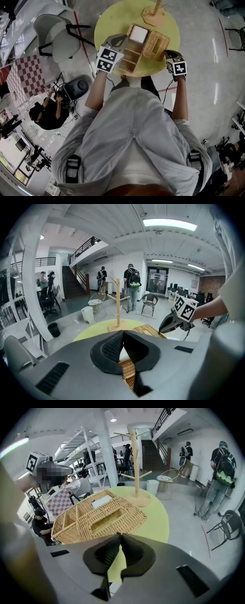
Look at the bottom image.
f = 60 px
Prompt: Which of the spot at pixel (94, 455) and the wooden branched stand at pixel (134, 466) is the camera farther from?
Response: Farther: the spot at pixel (94, 455)

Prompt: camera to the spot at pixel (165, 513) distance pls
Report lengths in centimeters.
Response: That's 23.4 centimeters.

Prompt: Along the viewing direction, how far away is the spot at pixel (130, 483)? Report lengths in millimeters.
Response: 1773 millimeters or so.

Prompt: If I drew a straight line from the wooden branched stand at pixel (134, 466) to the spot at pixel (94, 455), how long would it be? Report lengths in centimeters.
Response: I'd say 137.7 centimeters.

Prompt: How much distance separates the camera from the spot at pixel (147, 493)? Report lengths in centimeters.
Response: 34.9 centimeters.

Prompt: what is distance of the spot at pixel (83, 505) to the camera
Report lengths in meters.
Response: That's 0.260 meters.

